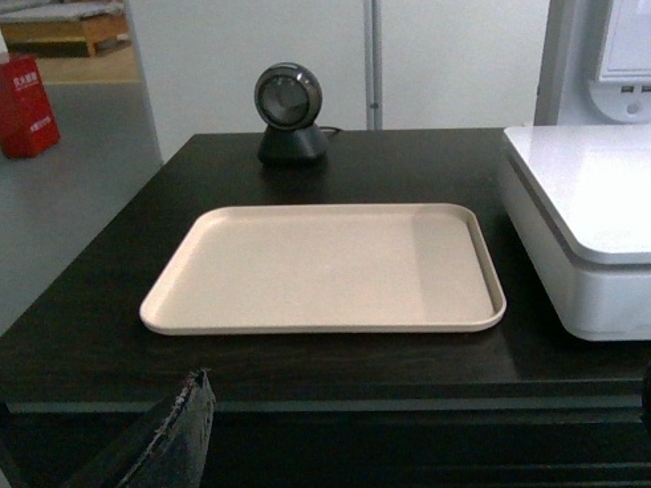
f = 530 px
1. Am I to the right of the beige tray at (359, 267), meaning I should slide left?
yes
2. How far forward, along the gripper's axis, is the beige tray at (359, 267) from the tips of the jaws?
roughly 35.9 cm
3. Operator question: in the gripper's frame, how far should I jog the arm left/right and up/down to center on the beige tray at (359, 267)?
2.3 cm to the left, 19.5 cm down
